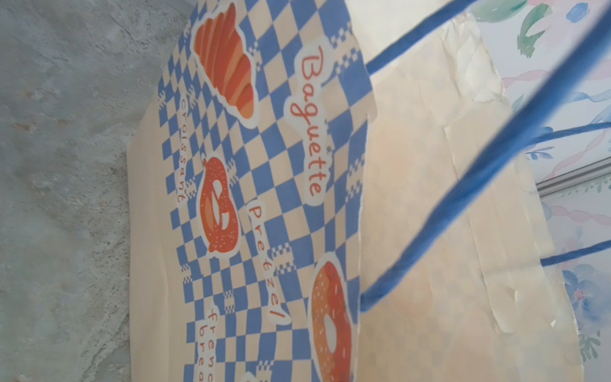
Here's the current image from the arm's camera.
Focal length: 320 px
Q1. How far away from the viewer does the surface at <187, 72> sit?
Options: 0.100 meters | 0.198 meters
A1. 0.198 meters

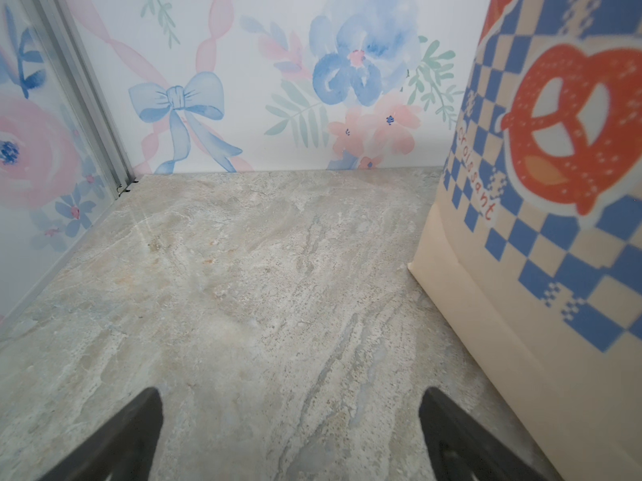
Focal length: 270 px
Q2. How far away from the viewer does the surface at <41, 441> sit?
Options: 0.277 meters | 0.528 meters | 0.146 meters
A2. 0.146 meters

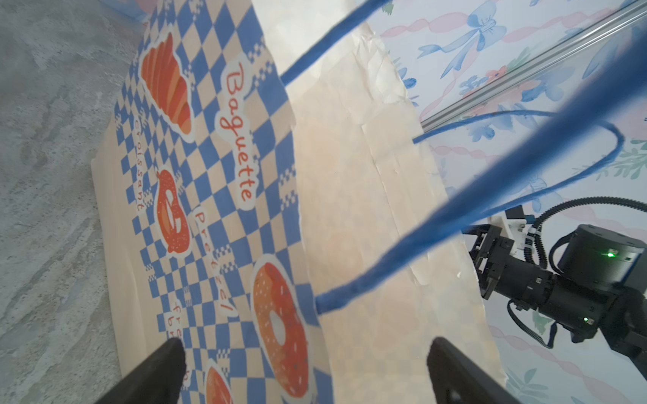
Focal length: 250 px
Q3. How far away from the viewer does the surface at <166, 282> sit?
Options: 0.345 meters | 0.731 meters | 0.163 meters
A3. 0.163 meters

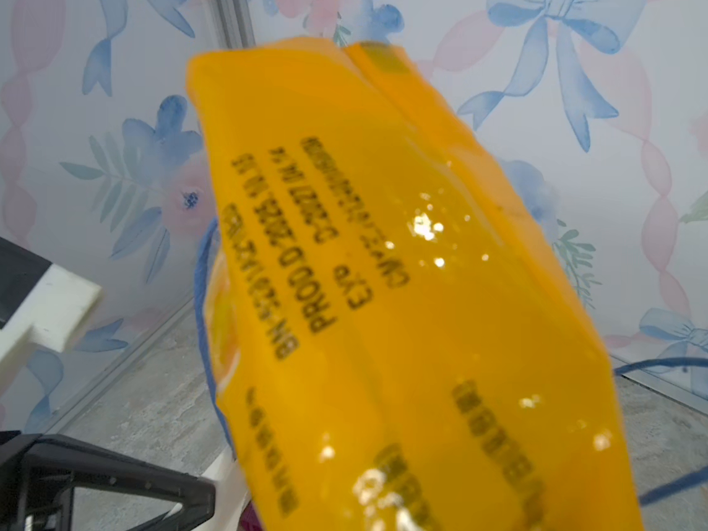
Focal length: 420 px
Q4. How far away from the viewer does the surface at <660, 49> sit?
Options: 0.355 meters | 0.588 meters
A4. 0.355 meters

